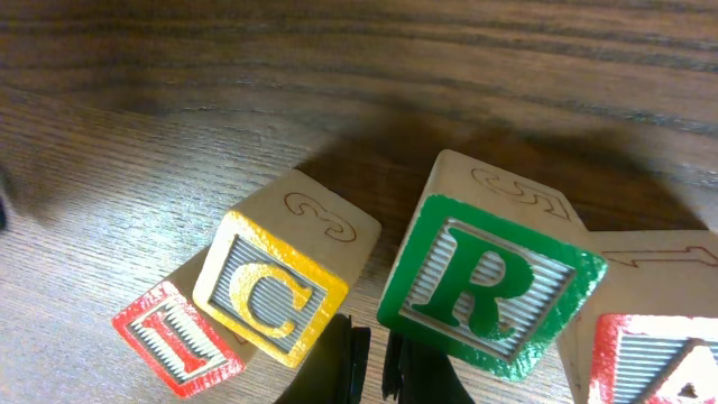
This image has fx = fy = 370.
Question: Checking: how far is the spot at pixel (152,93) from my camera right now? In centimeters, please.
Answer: 10.3

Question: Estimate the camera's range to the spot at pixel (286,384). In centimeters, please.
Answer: 13.3

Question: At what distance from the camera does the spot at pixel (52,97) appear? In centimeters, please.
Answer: 11.3

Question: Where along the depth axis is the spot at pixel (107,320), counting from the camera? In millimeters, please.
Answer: 148

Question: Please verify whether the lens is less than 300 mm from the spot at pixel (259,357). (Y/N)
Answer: Y

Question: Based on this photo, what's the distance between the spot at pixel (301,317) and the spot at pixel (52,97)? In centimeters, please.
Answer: 10.8

